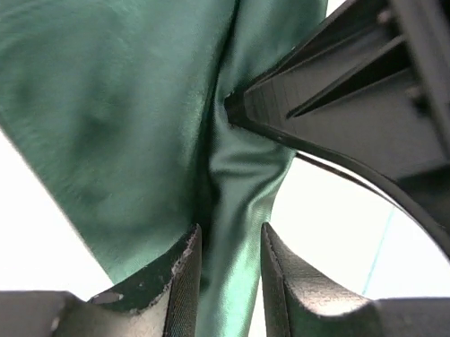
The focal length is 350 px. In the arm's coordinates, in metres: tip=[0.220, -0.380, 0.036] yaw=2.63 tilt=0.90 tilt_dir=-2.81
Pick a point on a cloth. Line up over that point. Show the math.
Cloth: pixel (106, 68)
Where the gripper would land: (196, 214)
Gap right in the picture ≈ -0.036 m
Gap up in the picture ≈ 0.065 m
Picture right, in the arm's axes = (cos(yaw), sin(yaw)) = (cos(2.63), sin(2.63)) = (-0.872, 0.490)
Picture up, in the arm's axes = (-sin(yaw), cos(yaw)) = (-0.490, -0.872)
Move = gap right * picture right + gap up * picture up = -0.036 * (-0.872, 0.490) + 0.065 * (-0.490, -0.872) = (0.000, -0.074) m
Target = tip + move = (0.220, -0.380) + (0.000, -0.074) = (0.220, -0.454) m
Length of the move = sqrt(0.000^2 + (-0.074)^2) = 0.074 m
Lined up already (within 0.02 m)? 0.074 >= 0.02, so no
